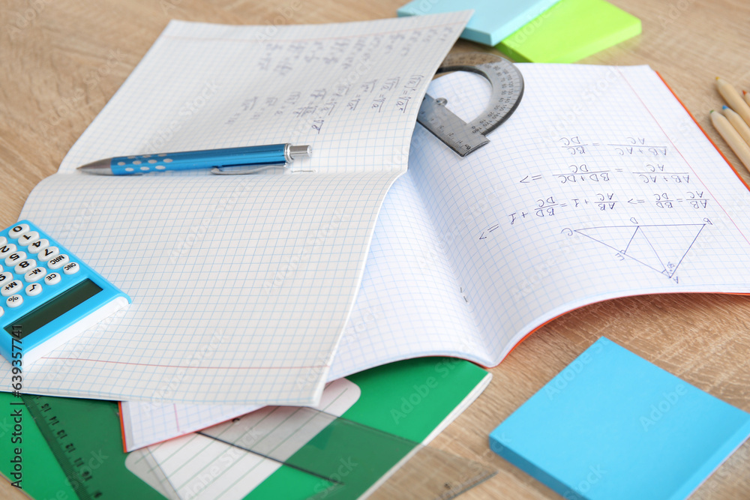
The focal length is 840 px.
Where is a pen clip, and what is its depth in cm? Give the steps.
Location: (245, 170)
Endpoints: (211, 172), (288, 165)
Size in the image = √((288 - 211)² + (172 - 165)²) = 77 px
True size ≈ 4.2 cm
Depth = focal length · true size / size in the image = 840 · 4.2 / 77 = 45.8 cm
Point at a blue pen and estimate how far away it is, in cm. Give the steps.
Location: (202, 160)
Endpoints: (78, 169), (310, 151)
Size in the image = √((310 - 78)² + (169 - 151)²) = 233 px
True size ≈ 12.7 cm
Depth = focal length · true size / size in the image = 840 · 12.7 / 233 = 45.8 cm
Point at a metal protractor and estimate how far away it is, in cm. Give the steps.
Location: (487, 117)
Endpoints: (440, 139), (510, 61)
Size in the image = √((510 - 440)² + (139 - 61)²) = 105 px
True size ≈ 5.8 cm
Depth = focal length · true size / size in the image = 840 · 5.8 / 105 = 46.4 cm
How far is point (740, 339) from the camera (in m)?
0.38
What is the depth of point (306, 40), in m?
0.56
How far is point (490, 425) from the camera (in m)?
0.36
